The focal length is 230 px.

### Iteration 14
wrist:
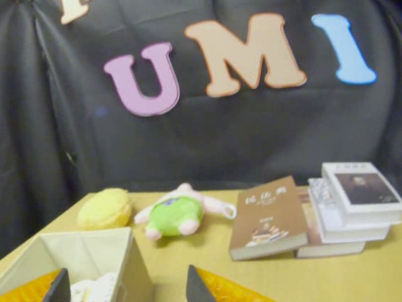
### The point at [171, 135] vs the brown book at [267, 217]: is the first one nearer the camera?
No


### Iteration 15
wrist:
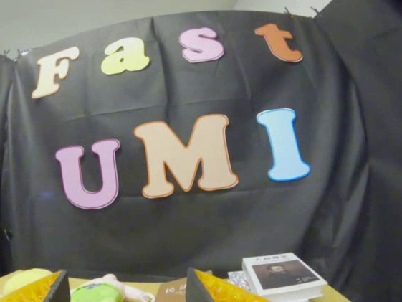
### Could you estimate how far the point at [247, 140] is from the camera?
The camera is 94.9 centimetres from the point at [247, 140].

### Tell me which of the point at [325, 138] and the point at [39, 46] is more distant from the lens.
I'd go with the point at [39, 46].

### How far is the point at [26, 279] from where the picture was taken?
Its depth is about 41.9 centimetres.

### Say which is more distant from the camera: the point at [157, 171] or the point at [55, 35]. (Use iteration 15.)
I think the point at [55, 35].


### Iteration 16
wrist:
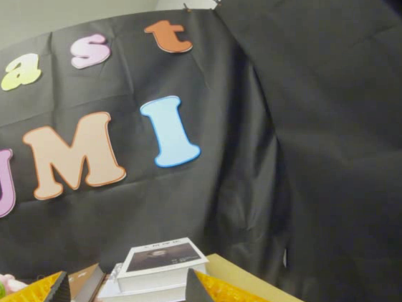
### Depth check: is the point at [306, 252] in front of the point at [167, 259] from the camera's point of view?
No

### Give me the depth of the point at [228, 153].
91.2 centimetres or so.


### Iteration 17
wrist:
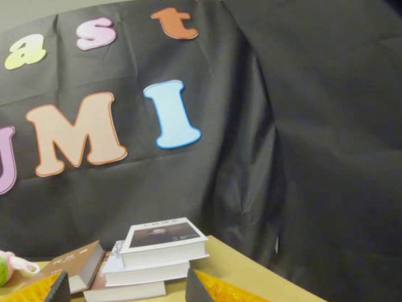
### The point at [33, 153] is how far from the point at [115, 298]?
Approximately 77.2 centimetres.

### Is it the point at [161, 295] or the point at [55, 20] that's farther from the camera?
The point at [55, 20], I'd say.

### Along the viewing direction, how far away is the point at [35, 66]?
Around 85.8 centimetres.

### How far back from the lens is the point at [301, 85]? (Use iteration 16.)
84.8 centimetres, roughly.

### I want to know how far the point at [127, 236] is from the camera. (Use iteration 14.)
Roughly 30.5 centimetres.

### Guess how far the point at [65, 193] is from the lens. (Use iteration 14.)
Maybe 96.0 centimetres.

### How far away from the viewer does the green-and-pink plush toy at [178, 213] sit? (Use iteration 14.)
Looks like 52.0 centimetres.

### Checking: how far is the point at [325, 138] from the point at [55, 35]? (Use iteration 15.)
Roughly 160.7 centimetres.

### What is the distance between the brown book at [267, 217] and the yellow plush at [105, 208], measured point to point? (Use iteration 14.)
Best guess: 42.7 centimetres.

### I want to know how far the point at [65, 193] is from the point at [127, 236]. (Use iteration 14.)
About 84.8 centimetres.

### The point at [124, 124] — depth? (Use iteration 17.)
Maybe 91.2 centimetres.

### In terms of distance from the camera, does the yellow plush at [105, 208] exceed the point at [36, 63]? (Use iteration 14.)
No

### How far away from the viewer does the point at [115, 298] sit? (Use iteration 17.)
33.8 centimetres, roughly.

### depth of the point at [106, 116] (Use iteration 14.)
Somewhere near 98.7 centimetres.

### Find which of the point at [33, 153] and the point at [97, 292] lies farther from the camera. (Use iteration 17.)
I'd go with the point at [33, 153].

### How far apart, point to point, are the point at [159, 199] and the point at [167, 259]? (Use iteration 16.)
Best guess: 42.6 centimetres.

